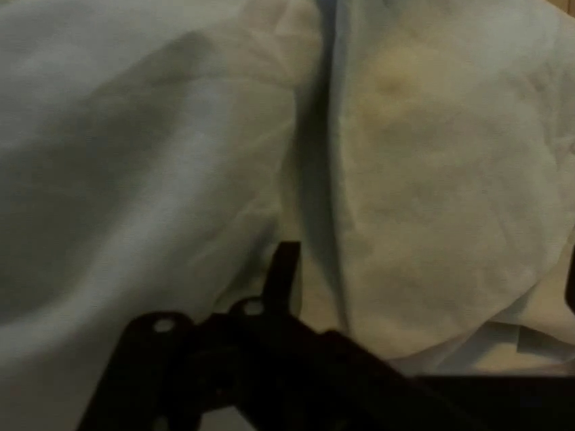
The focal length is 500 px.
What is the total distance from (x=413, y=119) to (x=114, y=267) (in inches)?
4.47

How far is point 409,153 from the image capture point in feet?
0.58

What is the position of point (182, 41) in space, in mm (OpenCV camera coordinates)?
(-25, -42, 122)

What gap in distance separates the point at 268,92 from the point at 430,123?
7.6cm

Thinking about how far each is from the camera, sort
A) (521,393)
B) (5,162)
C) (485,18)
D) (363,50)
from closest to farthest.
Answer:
(521,393) < (5,162) < (363,50) < (485,18)

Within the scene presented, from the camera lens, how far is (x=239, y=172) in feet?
0.42

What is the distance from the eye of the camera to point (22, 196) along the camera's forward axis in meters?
0.12

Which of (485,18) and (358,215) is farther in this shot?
(485,18)

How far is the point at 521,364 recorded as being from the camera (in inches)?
10.35

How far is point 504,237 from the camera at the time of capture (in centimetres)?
21.2

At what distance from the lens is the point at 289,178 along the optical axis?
0.550ft

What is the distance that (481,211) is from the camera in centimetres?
20.2

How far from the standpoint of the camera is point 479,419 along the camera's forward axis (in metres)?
0.08

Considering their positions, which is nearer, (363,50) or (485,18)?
(363,50)

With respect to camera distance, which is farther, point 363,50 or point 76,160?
point 363,50

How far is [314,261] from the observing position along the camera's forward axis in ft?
0.57

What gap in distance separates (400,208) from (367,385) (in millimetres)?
104

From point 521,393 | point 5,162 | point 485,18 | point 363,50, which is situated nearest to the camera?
point 521,393

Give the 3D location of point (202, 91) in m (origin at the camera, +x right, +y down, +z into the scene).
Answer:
(-0.021, -0.031, 0.126)

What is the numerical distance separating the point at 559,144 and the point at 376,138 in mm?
141

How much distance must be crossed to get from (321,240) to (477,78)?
0.314 feet

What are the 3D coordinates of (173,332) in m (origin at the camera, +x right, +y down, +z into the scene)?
(-0.023, 0.024, 0.107)

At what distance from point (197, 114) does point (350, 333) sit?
0.323ft
